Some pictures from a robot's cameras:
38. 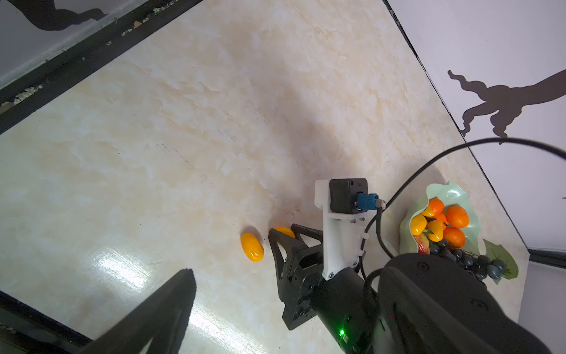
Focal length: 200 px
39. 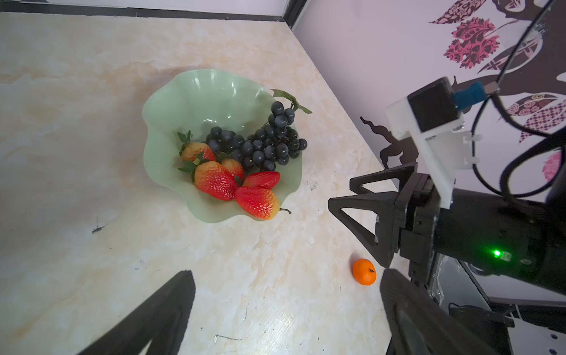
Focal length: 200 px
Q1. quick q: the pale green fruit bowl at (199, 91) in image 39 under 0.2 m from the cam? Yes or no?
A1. No.

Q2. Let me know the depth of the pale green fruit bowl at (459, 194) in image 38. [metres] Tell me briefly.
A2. About 0.411 m.

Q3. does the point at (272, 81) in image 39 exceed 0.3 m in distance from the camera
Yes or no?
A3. Yes.

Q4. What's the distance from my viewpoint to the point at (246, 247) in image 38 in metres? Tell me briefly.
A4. About 0.258 m from the camera.

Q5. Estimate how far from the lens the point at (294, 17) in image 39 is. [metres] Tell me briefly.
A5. That's 0.610 m.

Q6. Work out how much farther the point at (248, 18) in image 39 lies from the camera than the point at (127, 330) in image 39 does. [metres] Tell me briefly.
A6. Looks like 0.452 m.

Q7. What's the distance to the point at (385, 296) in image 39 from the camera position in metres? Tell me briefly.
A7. 0.093 m from the camera.

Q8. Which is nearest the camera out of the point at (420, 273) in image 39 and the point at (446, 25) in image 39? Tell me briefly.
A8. That's the point at (420, 273) in image 39.

